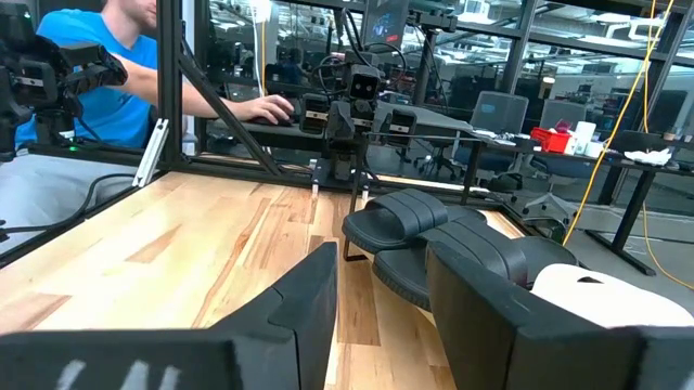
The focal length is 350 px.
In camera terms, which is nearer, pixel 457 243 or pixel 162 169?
pixel 457 243

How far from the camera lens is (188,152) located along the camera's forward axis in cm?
78.6

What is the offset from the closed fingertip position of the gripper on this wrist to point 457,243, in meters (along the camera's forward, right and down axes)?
(0.258, 0.097, 0.032)

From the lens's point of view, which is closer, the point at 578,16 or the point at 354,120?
the point at 354,120

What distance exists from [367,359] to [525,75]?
4.023 m

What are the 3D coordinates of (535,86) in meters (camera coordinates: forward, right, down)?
(3.674, 1.898, -1.152)

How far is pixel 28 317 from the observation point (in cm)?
31.1

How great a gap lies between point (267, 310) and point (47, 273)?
0.445m

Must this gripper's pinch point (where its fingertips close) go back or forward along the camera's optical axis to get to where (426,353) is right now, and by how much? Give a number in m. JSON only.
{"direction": "forward", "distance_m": 0.234}

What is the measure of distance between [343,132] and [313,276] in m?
0.509

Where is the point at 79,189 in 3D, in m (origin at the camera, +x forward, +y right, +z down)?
(0.588, -0.466, -0.011)

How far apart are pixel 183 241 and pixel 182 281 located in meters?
0.100

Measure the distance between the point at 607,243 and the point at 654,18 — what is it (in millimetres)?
2278

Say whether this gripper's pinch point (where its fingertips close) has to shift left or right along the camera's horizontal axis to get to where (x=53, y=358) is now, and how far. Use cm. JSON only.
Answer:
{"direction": "left", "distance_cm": 4.0}

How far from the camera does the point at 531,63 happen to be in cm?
361.3

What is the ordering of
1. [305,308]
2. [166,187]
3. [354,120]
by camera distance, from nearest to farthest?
[305,308] < [354,120] < [166,187]

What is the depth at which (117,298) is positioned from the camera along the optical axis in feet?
1.154

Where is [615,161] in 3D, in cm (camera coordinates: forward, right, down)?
(247.4, 185.3, -23.8)

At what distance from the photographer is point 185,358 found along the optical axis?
1.37 inches

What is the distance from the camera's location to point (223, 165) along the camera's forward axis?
2.570ft

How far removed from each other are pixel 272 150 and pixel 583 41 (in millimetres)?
3874

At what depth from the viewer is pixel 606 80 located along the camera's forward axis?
3642mm

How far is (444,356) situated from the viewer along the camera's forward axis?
342 mm

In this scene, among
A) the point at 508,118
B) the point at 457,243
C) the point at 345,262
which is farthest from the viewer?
the point at 508,118

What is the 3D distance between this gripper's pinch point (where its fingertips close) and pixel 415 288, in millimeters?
229

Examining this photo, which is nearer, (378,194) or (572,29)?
(378,194)

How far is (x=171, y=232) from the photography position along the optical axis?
1.628 feet
